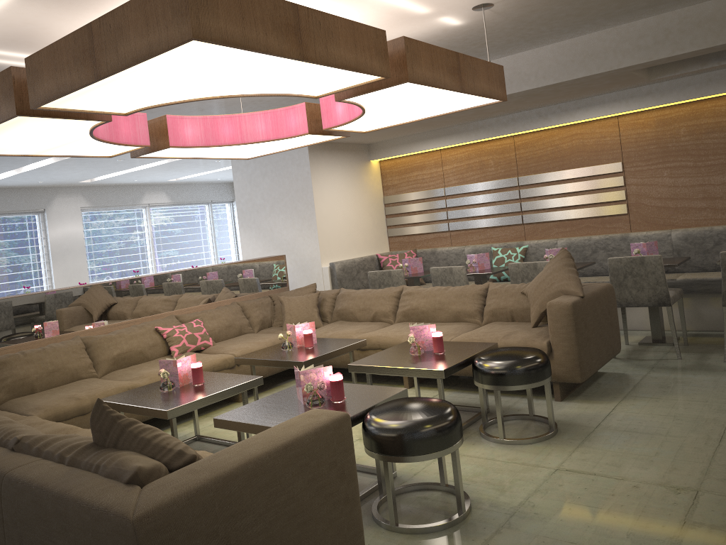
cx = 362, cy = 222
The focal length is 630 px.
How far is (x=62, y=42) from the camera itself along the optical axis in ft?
8.36

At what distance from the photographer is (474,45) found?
487cm

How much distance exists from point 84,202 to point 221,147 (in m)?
7.98

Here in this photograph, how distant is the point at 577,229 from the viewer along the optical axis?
250 inches

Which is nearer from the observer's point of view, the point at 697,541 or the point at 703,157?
the point at 697,541

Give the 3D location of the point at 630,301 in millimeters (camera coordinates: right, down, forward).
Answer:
(1991, 586, 4664)

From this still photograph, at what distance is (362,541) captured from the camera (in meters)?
2.03

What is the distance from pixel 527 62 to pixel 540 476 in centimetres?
348

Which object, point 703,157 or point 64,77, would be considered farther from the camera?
point 703,157

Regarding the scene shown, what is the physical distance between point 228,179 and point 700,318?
1018cm

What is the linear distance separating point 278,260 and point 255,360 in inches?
84.3

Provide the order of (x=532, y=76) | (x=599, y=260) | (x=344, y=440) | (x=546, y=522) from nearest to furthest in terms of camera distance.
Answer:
(x=344, y=440)
(x=546, y=522)
(x=532, y=76)
(x=599, y=260)

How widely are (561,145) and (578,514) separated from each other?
4.54m

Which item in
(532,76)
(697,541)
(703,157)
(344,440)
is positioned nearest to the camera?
(344,440)

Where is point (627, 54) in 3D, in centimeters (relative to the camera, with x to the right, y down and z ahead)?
(200, -127, 473)

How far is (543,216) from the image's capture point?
6.54 m

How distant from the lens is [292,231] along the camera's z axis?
6.99m

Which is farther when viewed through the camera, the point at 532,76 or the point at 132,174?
the point at 132,174

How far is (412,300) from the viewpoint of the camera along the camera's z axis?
16.5ft

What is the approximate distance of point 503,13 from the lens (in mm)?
4147

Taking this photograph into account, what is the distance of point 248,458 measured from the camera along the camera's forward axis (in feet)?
5.68

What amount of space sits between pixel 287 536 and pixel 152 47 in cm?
164

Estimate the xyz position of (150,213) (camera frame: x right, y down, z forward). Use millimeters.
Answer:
(-4313, -201, 12733)
